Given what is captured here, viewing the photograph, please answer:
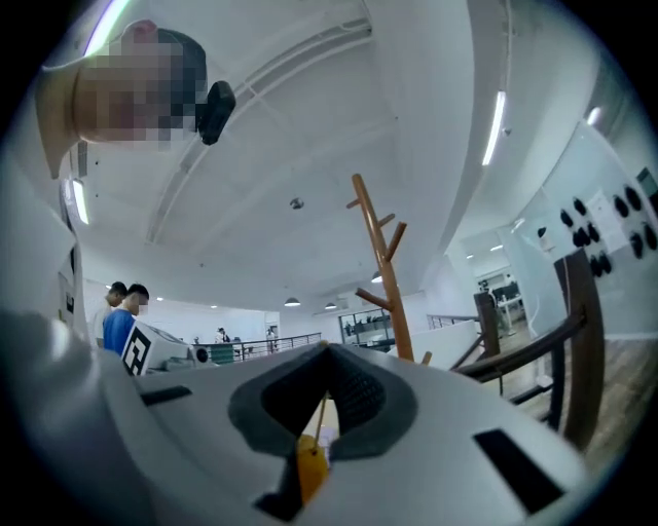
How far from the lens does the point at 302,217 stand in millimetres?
3283

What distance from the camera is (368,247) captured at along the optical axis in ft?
15.257

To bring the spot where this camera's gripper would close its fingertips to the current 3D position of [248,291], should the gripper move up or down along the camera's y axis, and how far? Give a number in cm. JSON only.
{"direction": "down", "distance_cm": 92.4}

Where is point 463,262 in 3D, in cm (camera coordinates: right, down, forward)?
(252.1, -3.7, 241.7)

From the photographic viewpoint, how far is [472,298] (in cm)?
214.3

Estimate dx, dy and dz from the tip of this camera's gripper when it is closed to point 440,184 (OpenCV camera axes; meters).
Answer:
(1.243, -0.950, 1.304)

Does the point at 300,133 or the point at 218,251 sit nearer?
the point at 300,133

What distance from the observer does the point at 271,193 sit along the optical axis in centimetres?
259.5

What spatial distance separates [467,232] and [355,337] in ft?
20.449

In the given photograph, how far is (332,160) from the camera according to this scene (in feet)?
7.182

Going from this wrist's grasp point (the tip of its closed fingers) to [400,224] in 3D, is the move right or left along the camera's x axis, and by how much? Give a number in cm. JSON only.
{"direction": "right", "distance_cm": 15.2}

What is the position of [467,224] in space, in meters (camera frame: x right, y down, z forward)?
(2.718, -0.793, 2.439)

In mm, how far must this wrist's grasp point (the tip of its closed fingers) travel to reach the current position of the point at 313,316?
7785

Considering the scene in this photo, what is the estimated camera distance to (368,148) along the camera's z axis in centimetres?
204.6

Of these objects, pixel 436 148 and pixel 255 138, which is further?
pixel 255 138

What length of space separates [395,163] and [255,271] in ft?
16.913

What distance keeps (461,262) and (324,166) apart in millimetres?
3010

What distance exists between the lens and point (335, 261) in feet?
17.137

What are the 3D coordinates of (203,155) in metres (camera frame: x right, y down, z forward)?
(-1.771, -1.521, 1.538)

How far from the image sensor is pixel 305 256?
4734 millimetres

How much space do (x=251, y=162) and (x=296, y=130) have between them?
2.792ft

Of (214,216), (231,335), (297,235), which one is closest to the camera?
(214,216)

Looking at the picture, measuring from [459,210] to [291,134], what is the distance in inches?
90.89

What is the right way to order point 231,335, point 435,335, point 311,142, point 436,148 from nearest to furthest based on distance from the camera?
point 436,148
point 435,335
point 311,142
point 231,335

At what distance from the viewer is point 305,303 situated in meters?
7.386

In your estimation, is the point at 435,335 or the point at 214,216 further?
the point at 214,216

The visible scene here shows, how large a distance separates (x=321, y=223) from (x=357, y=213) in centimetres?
85.5
